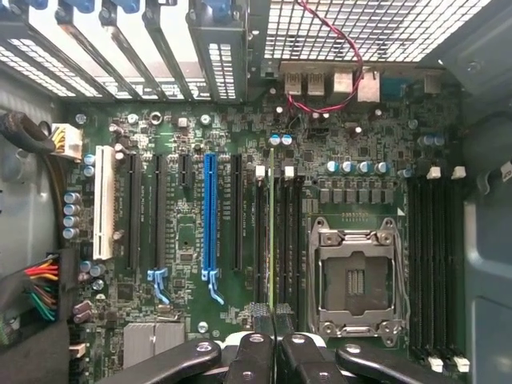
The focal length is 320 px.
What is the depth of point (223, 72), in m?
0.198
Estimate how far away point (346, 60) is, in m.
0.224
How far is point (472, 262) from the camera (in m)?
0.251
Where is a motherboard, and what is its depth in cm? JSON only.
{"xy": [209, 211], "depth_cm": 24.5}
